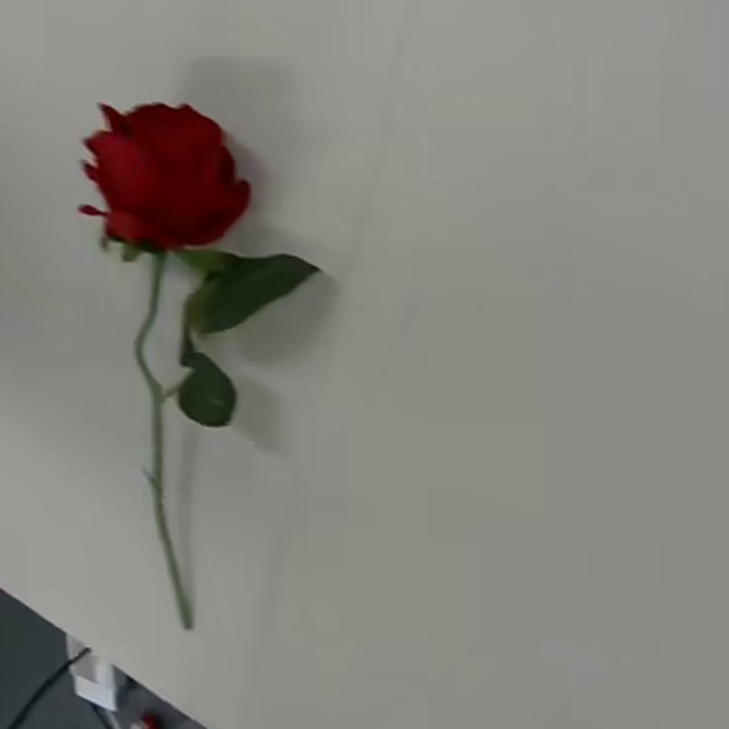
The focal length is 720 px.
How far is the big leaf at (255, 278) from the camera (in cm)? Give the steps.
True size ≈ 5.2 cm
Endpoints: (201, 313), (290, 257)
Size in the image = √((290 − 201)² + (313 − 257)²) = 105 px
Depth = focal length × true size ÷ size in the image = 720 × 5.2 ÷ 105 = 35.7 cm
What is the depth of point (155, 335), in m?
0.42
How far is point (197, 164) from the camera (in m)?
0.33
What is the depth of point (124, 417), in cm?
44.8
